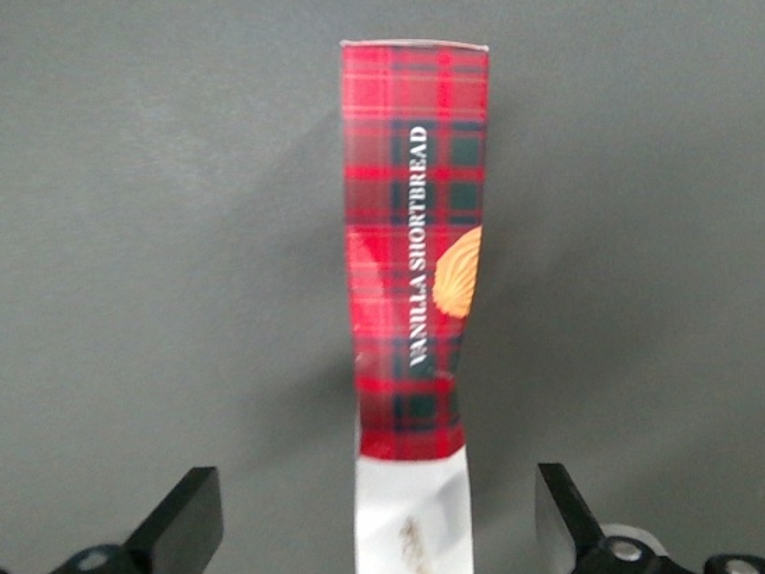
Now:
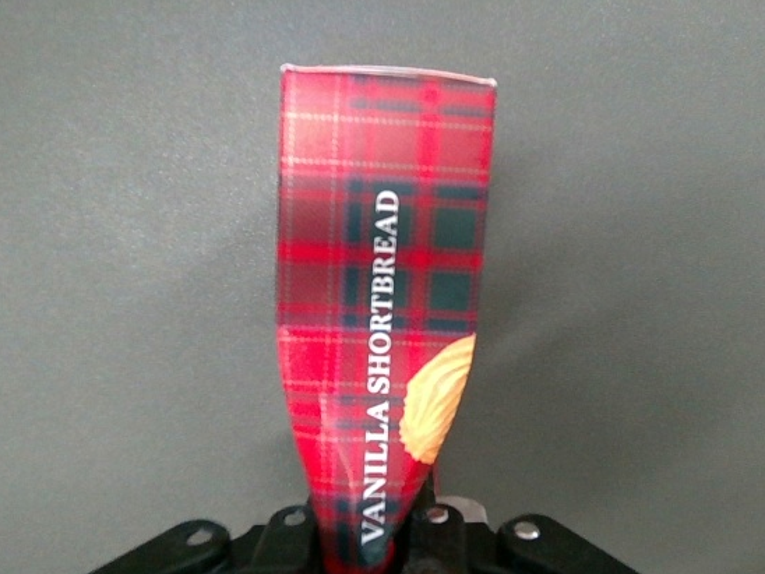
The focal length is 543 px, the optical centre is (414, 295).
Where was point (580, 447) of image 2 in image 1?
[555, 347]
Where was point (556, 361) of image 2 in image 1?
[536, 277]
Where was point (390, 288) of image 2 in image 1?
[422, 195]
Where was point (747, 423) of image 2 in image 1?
[688, 326]
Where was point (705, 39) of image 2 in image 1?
[657, 8]
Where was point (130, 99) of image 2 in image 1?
[183, 63]
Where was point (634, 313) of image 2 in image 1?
[598, 237]
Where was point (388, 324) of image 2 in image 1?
[422, 221]
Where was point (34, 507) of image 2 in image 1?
[116, 405]
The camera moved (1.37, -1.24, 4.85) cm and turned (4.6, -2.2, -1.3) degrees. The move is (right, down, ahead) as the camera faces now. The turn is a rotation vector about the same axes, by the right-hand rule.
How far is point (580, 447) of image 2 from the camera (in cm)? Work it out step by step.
In image 1: (555, 347)
Lens distortion: small
Without the rotation = (555, 347) rotated by (-4.6, 2.2, 1.3) degrees = (577, 396)
Shift in y = 396 - 447 = -51 px
Pixels from centre = 396 - 295 = 101 px
Depth = (focal length * move down - pixels from centre * move ahead) / shift = (543 * (-1.24) - 101 * 4.85) / (-51) = (-673.32 - 489.85) / (-51) = -1163.17 / (-51) = 22.8 cm
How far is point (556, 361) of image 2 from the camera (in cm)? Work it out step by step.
In image 1: (536, 277)
Lens distortion: small
Without the rotation = (536, 277) rotated by (-4.6, 2.2, 1.3) degrees = (558, 324)
Shift in y = 324 - 361 = -37 px
Pixels from centre = 324 - 295 = 29 px
Depth = (focal length * move down - pixels from centre * move ahead) / shift = (543 * (-1.24) - 29 * 4.85) / (-37) = (-673.32 - 140.65) / (-37) = -813.97 / (-37) = 22.0 cm
